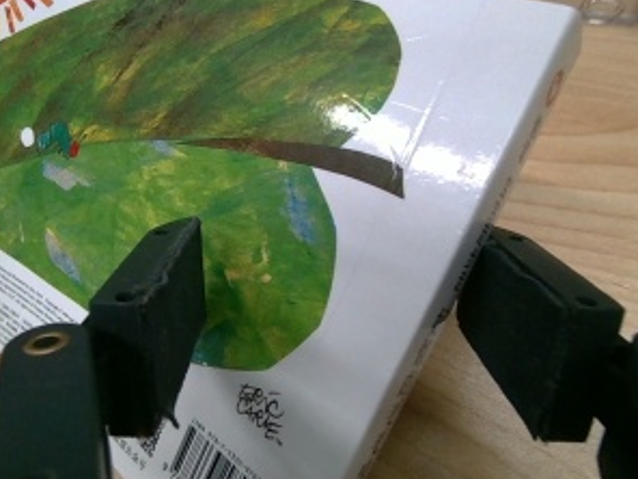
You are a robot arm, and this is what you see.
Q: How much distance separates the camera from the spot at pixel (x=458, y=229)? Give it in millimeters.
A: 80 millimeters
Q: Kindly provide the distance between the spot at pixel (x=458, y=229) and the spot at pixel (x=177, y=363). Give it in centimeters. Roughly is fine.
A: 5 centimeters
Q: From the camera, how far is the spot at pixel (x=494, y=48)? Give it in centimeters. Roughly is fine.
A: 8 centimeters
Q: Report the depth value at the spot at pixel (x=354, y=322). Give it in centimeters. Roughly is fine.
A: 8 centimeters
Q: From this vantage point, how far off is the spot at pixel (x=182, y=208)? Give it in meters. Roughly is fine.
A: 0.10 meters
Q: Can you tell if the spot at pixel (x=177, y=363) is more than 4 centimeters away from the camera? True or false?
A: true
